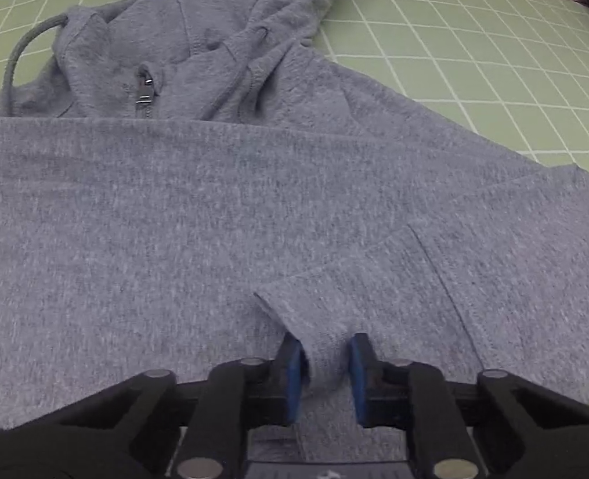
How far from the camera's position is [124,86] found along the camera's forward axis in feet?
0.713

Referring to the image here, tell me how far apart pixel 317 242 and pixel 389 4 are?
0.854ft

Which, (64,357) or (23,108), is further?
(23,108)

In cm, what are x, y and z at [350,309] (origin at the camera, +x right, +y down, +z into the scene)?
(2.0, 2.6, 15.7)

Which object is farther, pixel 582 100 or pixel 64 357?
pixel 582 100

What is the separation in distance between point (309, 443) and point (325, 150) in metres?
0.128

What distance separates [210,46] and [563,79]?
299mm

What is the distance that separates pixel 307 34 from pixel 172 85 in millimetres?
92

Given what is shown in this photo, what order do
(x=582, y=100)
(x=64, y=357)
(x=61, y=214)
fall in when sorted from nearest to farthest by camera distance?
(x=64, y=357) < (x=61, y=214) < (x=582, y=100)

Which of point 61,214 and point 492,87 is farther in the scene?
point 492,87

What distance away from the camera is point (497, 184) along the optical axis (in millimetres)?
189

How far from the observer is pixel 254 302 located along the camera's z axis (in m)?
0.171

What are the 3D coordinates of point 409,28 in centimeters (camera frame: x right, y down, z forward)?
(9.0, -17.2, 31.4)

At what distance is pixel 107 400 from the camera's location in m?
0.084

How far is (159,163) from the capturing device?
0.189 meters

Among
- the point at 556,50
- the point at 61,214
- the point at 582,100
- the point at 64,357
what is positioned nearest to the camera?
the point at 64,357

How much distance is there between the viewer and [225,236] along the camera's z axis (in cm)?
18.4

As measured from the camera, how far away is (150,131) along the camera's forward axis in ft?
0.621

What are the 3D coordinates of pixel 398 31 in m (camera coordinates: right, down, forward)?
(0.080, -0.165, 0.308)

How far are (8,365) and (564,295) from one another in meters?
0.238

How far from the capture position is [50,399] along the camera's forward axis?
0.469ft

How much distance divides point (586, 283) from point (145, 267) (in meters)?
0.195

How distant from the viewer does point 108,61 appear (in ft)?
0.699
